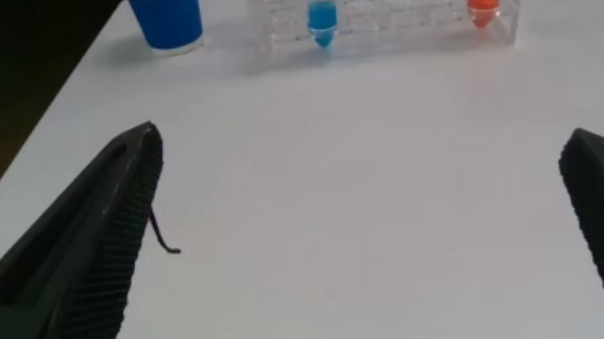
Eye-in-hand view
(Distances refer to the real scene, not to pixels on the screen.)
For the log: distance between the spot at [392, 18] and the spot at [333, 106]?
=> Around 4.1in
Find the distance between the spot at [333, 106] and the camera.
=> Around 17.1in
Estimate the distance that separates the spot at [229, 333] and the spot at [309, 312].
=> Around 1.8in
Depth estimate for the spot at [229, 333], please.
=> Around 11.3in
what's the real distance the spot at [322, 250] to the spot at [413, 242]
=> Around 2.2in
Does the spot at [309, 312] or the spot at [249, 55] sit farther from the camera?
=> The spot at [249, 55]
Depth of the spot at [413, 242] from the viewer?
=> Around 12.5in
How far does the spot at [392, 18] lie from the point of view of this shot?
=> Around 18.3in
